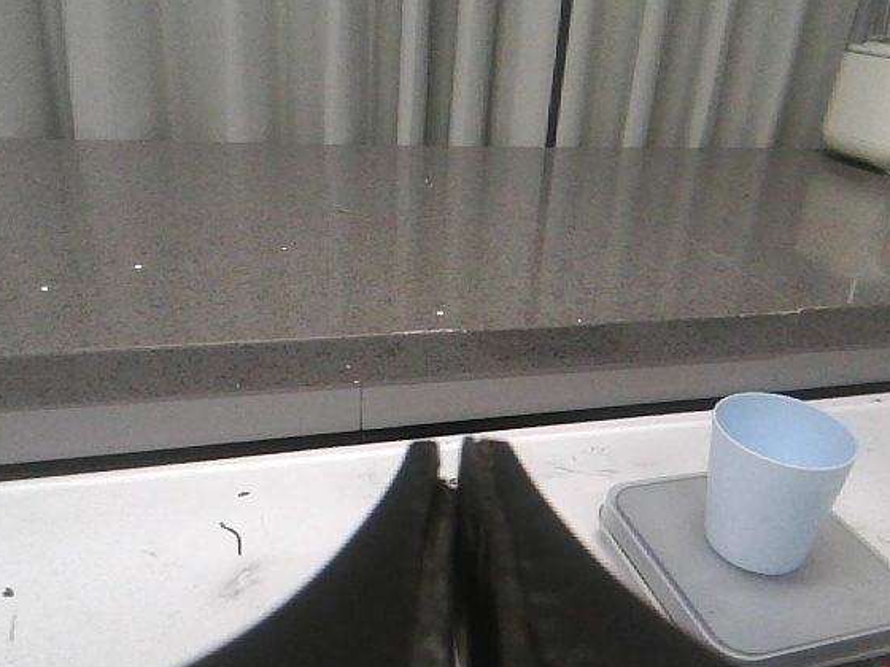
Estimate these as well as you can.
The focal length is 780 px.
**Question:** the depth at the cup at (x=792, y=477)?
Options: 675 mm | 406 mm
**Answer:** 406 mm

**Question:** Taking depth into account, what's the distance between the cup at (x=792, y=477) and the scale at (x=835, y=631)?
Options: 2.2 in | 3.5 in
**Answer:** 3.5 in

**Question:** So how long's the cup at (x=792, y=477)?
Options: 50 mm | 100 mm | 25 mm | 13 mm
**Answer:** 100 mm

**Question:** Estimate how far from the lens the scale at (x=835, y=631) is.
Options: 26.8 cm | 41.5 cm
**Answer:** 41.5 cm

